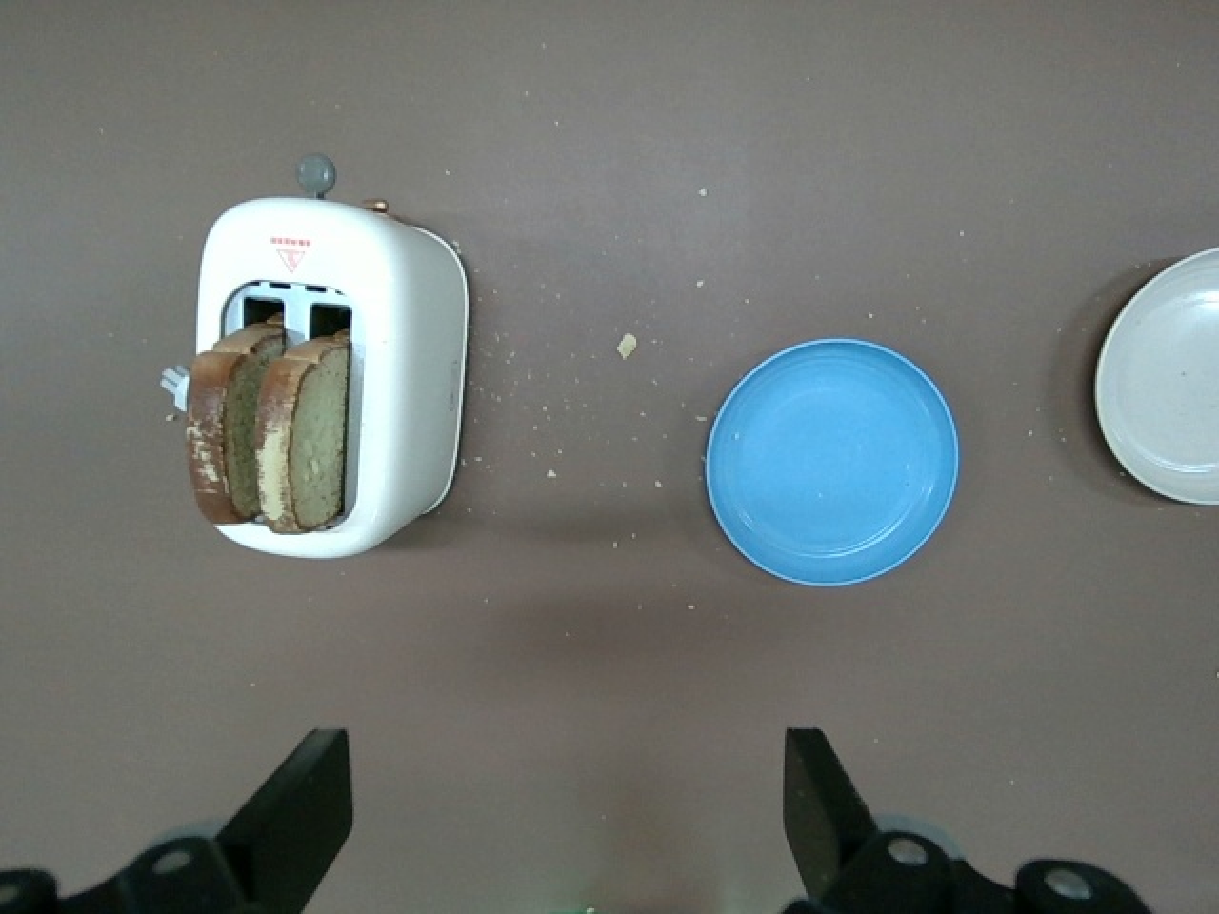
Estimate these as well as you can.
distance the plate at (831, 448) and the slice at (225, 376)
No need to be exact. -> approx. 17 inches
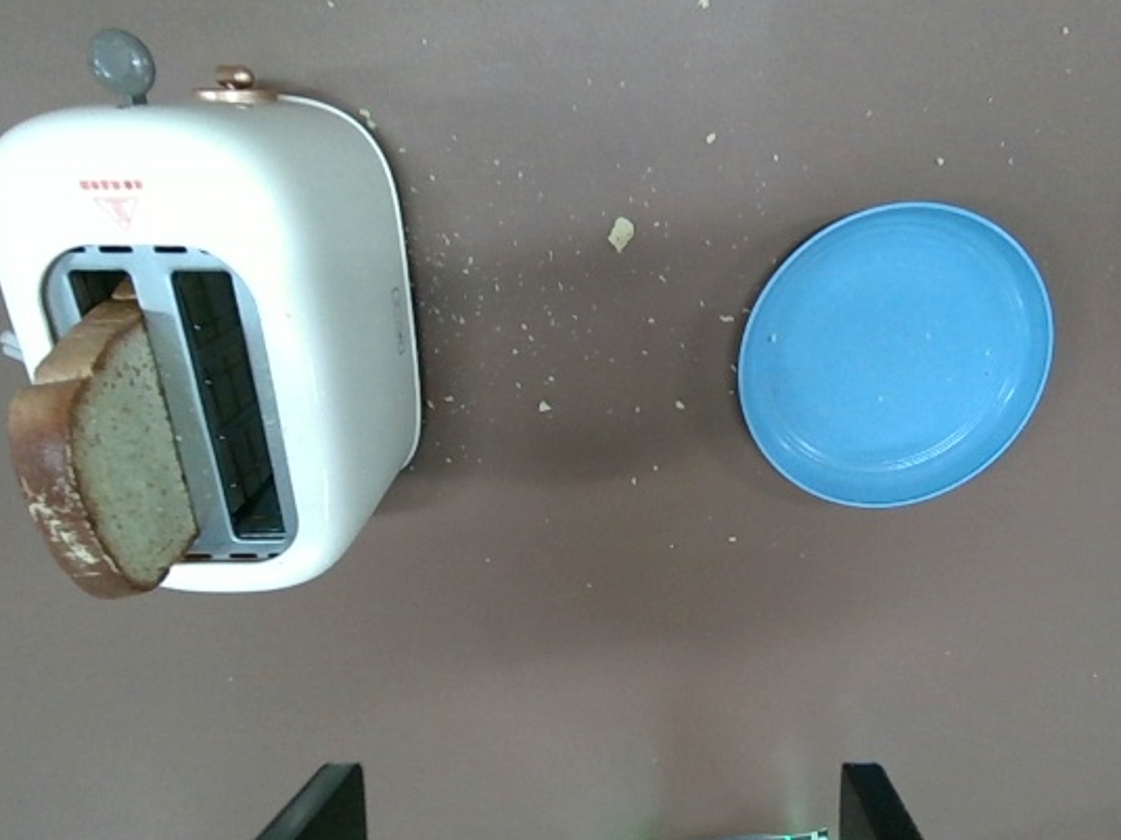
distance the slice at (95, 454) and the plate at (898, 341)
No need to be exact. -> approx. 17 inches
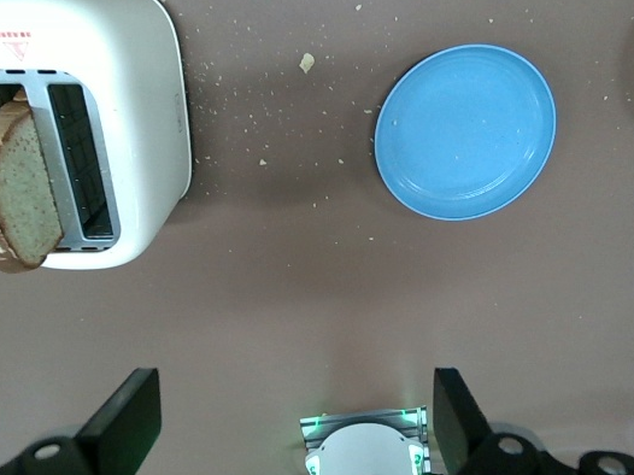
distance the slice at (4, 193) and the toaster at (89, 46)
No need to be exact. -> approx. 5 inches
